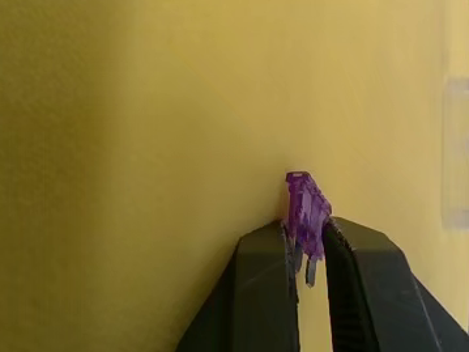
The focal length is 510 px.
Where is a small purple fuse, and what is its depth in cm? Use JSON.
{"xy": [310, 211], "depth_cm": 10.1}
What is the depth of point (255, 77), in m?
0.095
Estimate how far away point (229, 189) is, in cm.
8.8
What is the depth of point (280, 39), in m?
0.103
